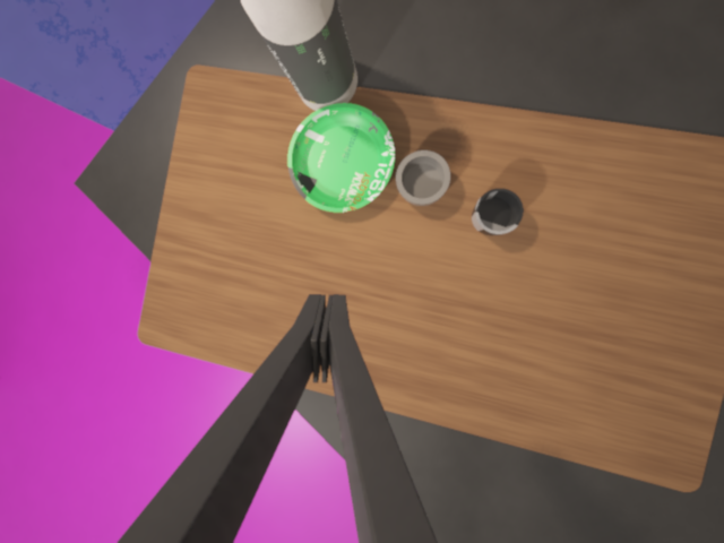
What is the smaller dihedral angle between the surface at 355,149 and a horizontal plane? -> 0 deg
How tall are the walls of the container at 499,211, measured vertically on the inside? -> 0.020m
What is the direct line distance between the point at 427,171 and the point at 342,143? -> 0.077m
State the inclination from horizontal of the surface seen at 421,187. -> 0 deg
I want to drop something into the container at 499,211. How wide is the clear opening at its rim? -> 0.030m
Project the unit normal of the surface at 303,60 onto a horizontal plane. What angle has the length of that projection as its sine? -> 90 deg
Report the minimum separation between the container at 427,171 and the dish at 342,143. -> 0.005m
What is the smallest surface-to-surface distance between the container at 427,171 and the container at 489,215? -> 0.025m
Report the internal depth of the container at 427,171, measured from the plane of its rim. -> 0.015m
